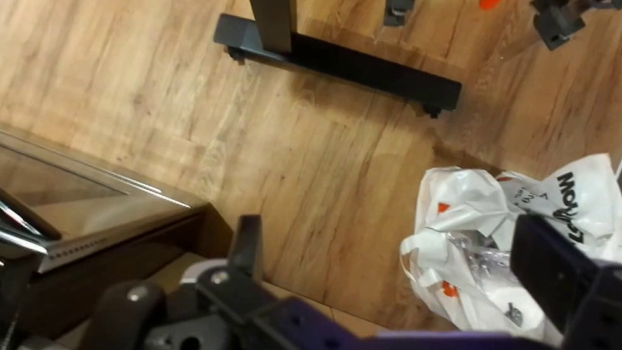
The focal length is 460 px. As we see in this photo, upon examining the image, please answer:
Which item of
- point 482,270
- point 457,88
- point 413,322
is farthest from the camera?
point 413,322

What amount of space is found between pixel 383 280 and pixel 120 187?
0.739m

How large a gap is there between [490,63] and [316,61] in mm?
482

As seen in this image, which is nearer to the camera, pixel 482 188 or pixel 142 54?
pixel 482 188

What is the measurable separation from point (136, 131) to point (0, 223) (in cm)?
87.9

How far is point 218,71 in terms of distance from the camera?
129.4 cm

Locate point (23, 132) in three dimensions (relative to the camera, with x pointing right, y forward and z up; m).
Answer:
(-0.796, 1.271, 0.117)

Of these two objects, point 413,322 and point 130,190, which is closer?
point 130,190

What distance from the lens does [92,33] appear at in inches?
50.75

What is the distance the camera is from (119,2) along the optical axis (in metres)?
1.290

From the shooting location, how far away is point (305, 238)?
4.269 feet

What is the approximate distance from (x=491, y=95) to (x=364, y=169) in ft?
1.304

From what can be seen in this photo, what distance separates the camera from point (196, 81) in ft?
4.245

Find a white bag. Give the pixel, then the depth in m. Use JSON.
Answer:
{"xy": [463, 255], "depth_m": 0.952}

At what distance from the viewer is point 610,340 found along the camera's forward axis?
0.087 m

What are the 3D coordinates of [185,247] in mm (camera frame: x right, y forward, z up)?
(-322, 1175, -186)

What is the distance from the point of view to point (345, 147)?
1.299m

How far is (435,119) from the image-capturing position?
1284 mm
